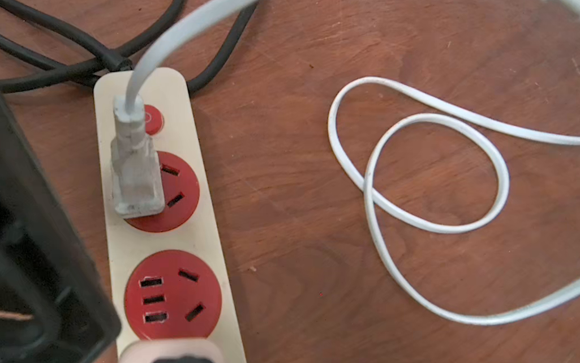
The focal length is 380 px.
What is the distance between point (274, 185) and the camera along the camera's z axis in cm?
19.8

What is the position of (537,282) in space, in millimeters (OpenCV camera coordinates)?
(109, 46, 213)

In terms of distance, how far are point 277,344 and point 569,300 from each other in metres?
0.14

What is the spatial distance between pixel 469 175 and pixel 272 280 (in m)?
0.12

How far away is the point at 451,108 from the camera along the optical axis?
9.93 inches

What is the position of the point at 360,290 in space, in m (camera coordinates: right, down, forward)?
(0.030, 0.047, 0.184)

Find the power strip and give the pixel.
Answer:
[166, 90]

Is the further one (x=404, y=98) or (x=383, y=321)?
(x=404, y=98)

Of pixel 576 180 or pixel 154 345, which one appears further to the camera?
pixel 576 180

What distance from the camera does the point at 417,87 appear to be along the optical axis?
256mm

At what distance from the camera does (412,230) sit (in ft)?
0.68

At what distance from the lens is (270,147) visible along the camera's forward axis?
0.684 ft

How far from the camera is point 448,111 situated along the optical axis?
9.90 inches

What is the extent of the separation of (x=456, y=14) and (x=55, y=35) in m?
0.25

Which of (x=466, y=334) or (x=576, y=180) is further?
(x=576, y=180)

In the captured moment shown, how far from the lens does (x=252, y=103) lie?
8.63 inches

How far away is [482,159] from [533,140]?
34mm

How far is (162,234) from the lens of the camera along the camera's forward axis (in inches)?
5.68
